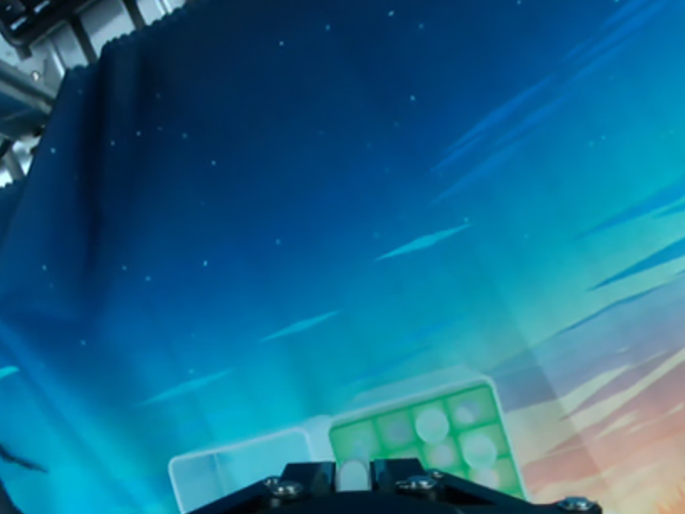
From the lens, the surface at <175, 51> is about 20.8 inches away.
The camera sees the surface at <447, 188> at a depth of 19.9 inches.
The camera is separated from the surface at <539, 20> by 19.9 inches.
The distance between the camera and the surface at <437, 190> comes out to 20.0 inches.
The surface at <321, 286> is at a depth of 20.1 inches.
